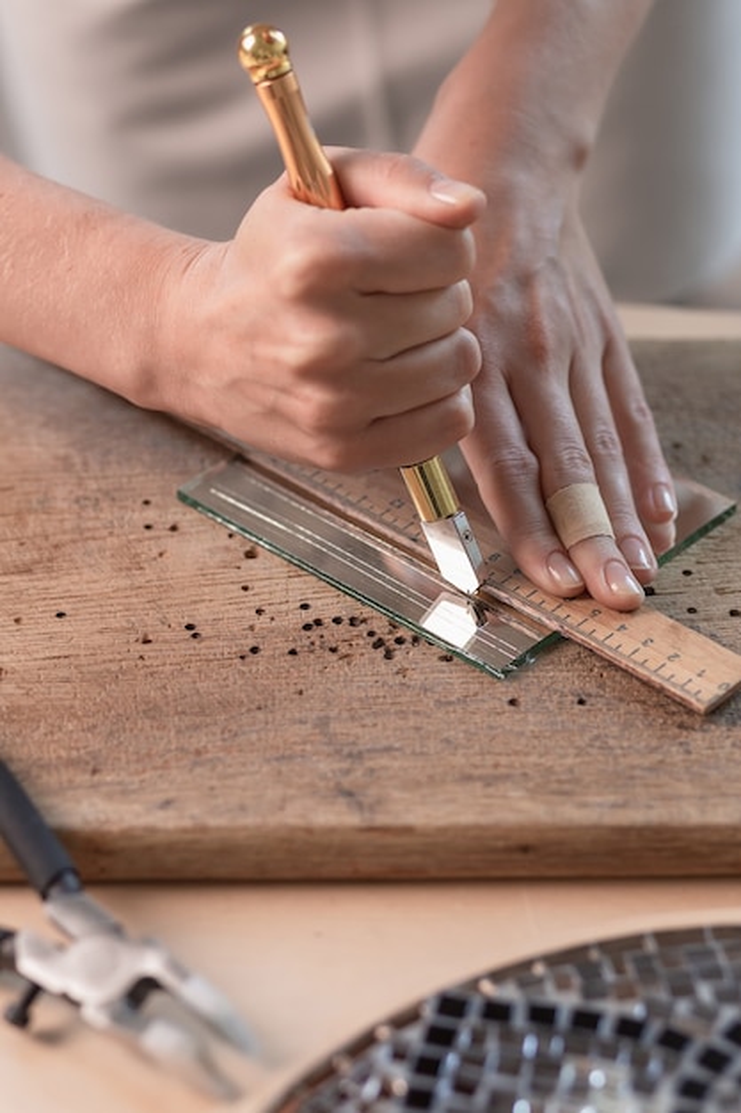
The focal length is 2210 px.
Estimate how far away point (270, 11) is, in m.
0.809
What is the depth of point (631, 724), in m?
0.614
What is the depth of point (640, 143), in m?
0.870
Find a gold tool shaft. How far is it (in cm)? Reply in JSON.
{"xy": [326, 194], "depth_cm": 59.7}
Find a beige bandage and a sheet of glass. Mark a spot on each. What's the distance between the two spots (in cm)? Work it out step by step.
Beige bandage: pixel (578, 514), depth ≈ 67.5 cm
Sheet of glass: pixel (391, 544), depth ≈ 68.6 cm
Offset across the image ≈ 5.8 cm
Depth offset = 68.6 − 67.5 = 1.1 cm
Straight-line distance = √(offset across the image² + depth offset²) = √(5.8² + 1.1²) = 5.9 cm
